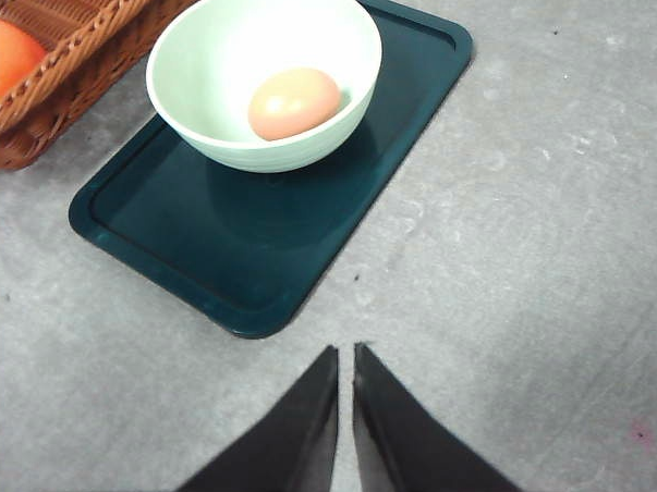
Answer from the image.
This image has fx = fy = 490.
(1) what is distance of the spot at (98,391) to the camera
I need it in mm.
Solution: Approx. 265mm.
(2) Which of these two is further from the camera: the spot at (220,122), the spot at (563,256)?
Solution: The spot at (220,122).
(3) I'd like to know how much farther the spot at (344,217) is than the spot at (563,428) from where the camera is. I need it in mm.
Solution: Approx. 59mm.
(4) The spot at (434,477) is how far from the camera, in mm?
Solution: Approx. 70mm.
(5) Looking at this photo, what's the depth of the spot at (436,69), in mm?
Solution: Approx. 341mm.
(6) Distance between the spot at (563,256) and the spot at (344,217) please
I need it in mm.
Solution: Approx. 127mm.
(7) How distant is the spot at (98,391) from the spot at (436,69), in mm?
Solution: Approx. 290mm.
